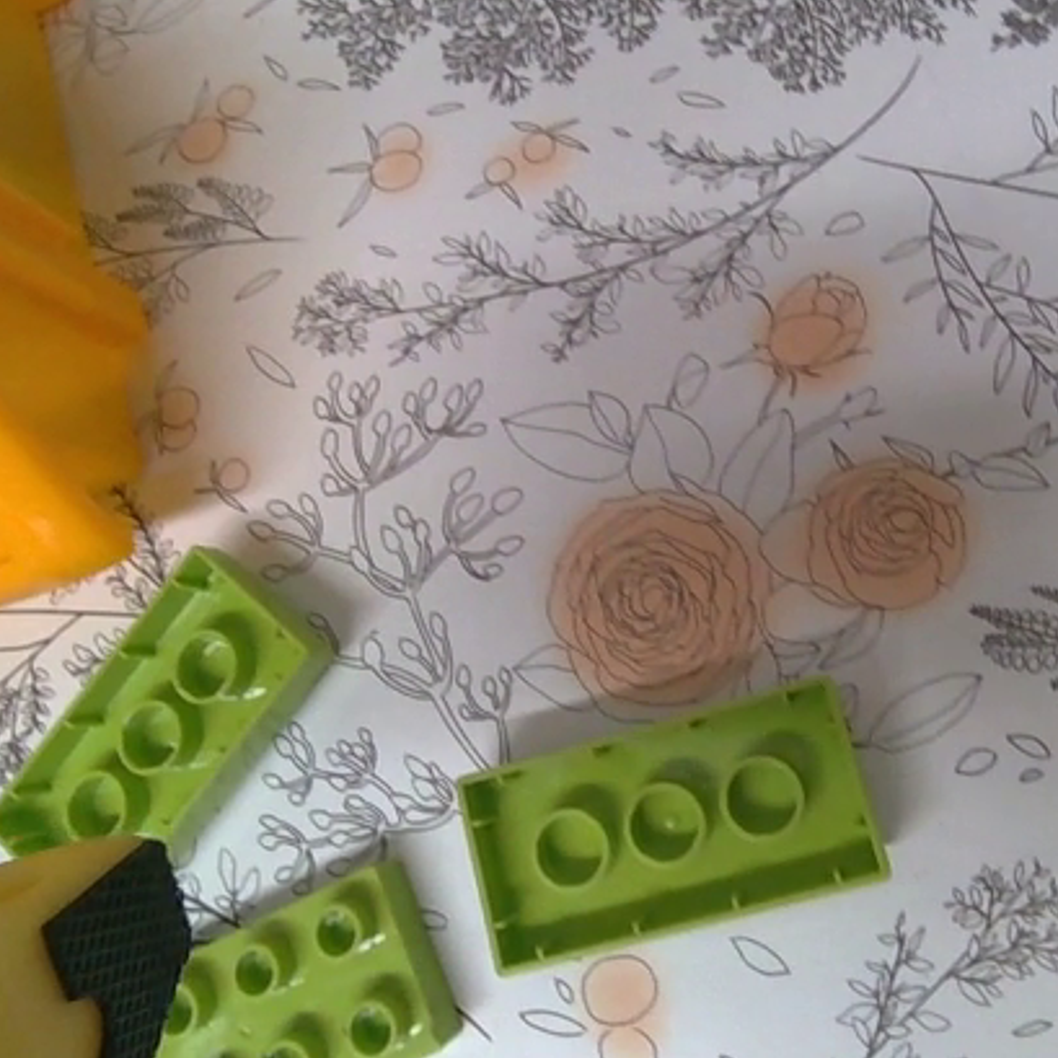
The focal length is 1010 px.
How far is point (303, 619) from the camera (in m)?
0.192
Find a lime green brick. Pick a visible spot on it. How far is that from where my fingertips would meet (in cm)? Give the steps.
Where the fingertips would meet: pixel (669, 878), depth ≈ 9.3 cm
Lime green brick: pixel (715, 816), depth ≈ 16.1 cm
Ahead = object depth - fingertip depth = 16.1 - 9.3 = 6.8 cm
Right of the fingertips ≈ 0.8 cm
Down from the fingertips ≈ 1.6 cm
Total distance = √(ahead² + right² + down²) = √(6.8² + 0.8² + 1.6²) = 7.0 cm
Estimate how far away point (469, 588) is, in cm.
18.6
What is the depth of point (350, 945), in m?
0.168
